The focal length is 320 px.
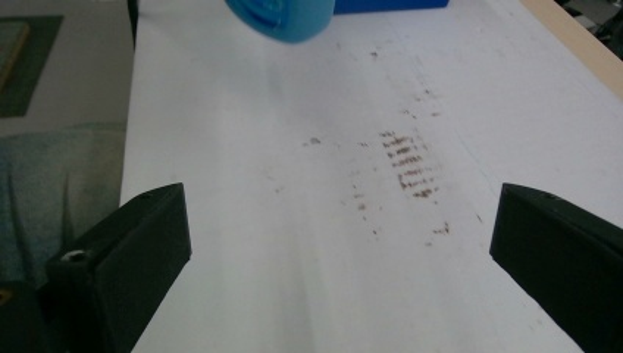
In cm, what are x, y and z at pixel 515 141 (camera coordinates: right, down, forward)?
(19.3, -3.2, 30.0)

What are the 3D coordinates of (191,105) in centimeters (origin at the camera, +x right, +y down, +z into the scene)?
(-11.2, -6.7, 30.0)

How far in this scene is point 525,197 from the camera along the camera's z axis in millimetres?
83

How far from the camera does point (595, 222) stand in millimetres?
71

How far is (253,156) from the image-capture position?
27.3 centimetres

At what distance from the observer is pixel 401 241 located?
0.239 metres

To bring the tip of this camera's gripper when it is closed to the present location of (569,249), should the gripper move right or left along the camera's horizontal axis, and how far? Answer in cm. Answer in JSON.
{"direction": "right", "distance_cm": 4.8}

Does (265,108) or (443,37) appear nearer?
(265,108)

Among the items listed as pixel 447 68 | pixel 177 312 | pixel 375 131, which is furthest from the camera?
pixel 447 68

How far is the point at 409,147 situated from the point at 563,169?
141 millimetres

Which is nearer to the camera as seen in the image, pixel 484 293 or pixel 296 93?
pixel 484 293

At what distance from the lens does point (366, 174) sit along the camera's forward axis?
270 mm

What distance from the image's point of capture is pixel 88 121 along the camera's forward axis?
112.7cm

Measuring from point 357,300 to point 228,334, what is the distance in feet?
0.282

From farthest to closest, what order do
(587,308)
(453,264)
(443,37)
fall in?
(443,37), (453,264), (587,308)

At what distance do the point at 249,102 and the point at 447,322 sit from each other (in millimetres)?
244

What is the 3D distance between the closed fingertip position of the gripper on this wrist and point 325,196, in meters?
0.144

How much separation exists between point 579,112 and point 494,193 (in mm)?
158

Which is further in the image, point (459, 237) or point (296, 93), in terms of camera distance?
point (296, 93)

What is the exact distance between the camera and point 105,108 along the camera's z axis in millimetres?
1163

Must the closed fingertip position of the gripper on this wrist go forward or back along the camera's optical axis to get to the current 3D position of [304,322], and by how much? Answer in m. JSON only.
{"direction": "forward", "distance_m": 0.093}

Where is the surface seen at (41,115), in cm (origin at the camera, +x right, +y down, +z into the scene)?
(-96.2, -21.6, 113.2)

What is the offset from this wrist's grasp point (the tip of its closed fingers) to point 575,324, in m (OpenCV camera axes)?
(0.050, 0.026, -0.042)

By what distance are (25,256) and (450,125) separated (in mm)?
451

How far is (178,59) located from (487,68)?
13.26 inches

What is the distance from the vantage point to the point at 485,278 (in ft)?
0.749

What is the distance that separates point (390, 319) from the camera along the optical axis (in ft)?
0.687
